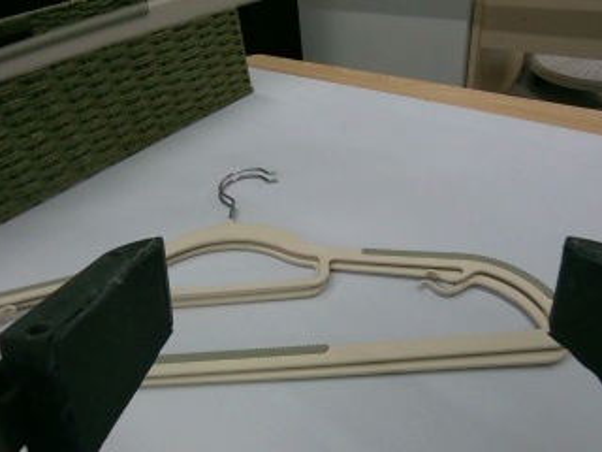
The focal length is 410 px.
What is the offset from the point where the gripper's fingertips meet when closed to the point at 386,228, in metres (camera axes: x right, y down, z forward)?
(0.049, -0.004, 0.190)

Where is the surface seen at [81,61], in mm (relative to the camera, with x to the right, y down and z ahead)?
(-204, -154, 390)

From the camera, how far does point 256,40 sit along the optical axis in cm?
134.8

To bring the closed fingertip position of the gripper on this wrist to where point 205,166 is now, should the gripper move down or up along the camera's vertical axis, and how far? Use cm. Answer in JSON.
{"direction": "up", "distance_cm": 6.6}

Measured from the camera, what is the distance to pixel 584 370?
196mm

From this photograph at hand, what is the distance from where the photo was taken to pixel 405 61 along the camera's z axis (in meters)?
1.514

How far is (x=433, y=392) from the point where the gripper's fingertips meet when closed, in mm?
129

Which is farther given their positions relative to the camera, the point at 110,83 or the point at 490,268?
the point at 110,83

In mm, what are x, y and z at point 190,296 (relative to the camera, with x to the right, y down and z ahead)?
(-73, 47, 276)

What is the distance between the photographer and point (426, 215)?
1.002ft

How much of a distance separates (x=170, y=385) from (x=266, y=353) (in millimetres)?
55

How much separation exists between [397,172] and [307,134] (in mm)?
122

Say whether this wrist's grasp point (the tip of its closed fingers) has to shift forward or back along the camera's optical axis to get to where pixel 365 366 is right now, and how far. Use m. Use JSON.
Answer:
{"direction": "forward", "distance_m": 0.105}

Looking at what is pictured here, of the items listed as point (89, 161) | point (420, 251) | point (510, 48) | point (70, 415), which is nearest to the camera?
point (70, 415)

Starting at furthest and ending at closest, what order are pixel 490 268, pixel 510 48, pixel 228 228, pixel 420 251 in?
1. pixel 510 48
2. pixel 228 228
3. pixel 420 251
4. pixel 490 268

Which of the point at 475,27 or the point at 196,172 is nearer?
the point at 196,172

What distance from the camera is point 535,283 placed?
0.784 ft

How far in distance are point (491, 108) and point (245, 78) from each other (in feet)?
0.998

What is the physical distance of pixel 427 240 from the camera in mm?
285

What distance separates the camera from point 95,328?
0.070 metres

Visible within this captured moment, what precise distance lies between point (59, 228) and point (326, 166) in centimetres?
24.2

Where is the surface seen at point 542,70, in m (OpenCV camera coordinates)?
(1.000, -0.643, 1.629)

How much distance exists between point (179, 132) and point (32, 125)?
0.479 ft

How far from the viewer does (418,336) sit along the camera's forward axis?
0.228 m

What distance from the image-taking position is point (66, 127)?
399mm

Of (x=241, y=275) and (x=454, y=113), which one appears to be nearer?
(x=241, y=275)

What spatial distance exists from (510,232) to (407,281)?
87mm
